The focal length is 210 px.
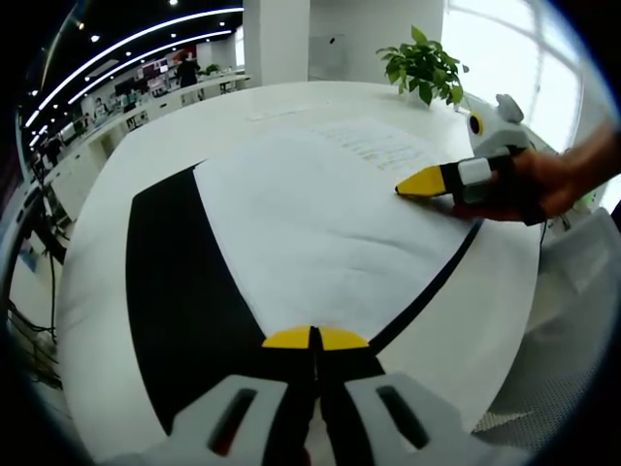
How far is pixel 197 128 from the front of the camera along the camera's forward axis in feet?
1.29

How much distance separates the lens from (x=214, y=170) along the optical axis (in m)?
0.25

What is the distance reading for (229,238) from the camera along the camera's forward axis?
6.66 inches

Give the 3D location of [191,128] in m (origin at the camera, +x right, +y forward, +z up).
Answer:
(-0.307, 0.401, 0.264)

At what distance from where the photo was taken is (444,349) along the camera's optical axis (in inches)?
4.20

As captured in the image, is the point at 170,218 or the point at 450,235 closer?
the point at 450,235

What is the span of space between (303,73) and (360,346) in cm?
326.8

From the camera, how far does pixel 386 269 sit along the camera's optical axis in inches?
5.76

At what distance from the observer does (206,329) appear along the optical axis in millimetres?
117

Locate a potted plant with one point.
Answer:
(422,63)

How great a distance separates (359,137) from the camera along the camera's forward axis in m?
0.31

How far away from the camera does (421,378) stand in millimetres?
96

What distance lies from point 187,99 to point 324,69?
289.9 centimetres

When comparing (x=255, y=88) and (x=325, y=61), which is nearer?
(x=255, y=88)

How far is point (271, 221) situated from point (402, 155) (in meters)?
0.22

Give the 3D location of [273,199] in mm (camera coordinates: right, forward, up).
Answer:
(-40, 201, 34)

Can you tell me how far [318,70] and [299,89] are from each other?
2894 millimetres

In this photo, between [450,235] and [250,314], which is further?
[450,235]
